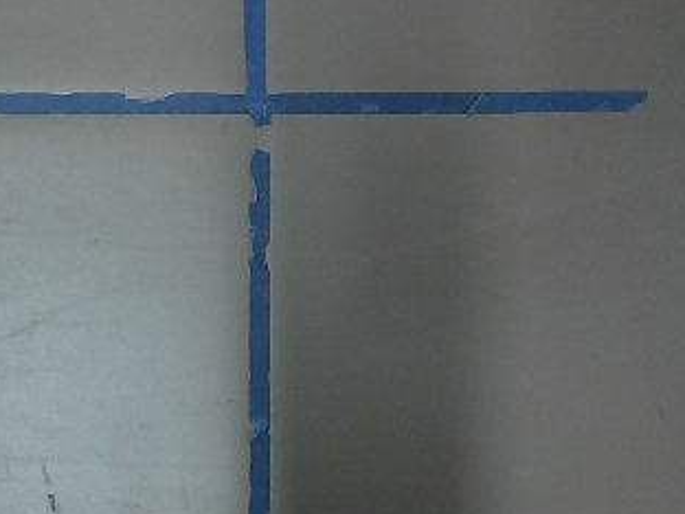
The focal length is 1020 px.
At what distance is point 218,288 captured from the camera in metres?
0.490

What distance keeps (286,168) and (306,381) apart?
0.105m

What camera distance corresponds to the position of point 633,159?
50.8cm

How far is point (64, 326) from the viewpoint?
1.586 feet

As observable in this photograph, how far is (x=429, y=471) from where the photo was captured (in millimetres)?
510

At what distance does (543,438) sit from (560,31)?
0.649 ft

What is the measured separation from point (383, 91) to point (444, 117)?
32mm

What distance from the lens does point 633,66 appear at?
50.5 centimetres

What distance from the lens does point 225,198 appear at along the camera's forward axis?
0.487 metres

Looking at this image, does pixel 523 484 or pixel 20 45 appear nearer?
pixel 20 45

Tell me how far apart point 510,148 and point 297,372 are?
149 millimetres

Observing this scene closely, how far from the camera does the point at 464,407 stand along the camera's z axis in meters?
0.509

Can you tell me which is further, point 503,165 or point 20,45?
point 503,165

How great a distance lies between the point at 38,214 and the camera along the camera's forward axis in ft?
1.567

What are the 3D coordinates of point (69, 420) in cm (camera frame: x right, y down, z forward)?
(-13.4, 8.0, 48.7)

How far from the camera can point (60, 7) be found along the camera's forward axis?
0.471m

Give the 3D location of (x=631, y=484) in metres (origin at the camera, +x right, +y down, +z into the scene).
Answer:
(0.144, 0.114, 0.522)

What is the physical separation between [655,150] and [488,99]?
85 millimetres

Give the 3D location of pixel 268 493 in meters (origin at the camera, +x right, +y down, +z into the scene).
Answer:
(-0.037, 0.118, 0.502)

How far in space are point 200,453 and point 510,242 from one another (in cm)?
18.4

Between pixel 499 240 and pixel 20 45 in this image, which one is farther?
pixel 499 240
